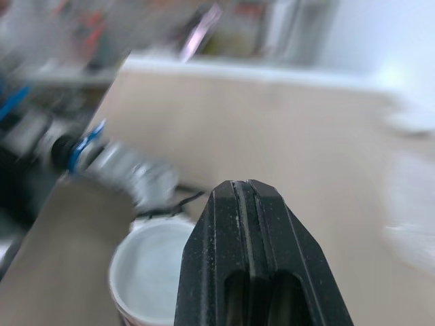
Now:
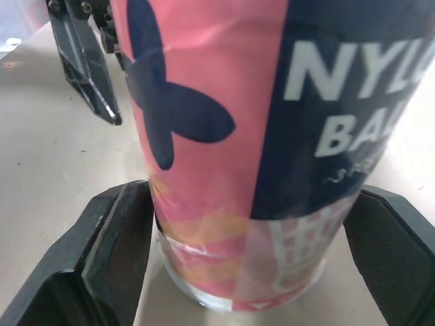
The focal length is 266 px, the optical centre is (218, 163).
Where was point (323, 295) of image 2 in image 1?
out of view
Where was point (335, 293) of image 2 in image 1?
out of view
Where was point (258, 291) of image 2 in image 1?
out of view
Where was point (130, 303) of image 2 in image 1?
on the gripper
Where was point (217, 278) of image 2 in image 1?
out of view
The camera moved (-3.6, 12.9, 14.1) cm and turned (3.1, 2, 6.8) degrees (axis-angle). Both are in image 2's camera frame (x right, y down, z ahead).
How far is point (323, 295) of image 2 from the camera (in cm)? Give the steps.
Match in image 1: out of view, so can't triangulate
Depth: about 8.7 cm
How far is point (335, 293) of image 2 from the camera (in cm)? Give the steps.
Match in image 1: out of view, so can't triangulate
Depth: about 8.7 cm
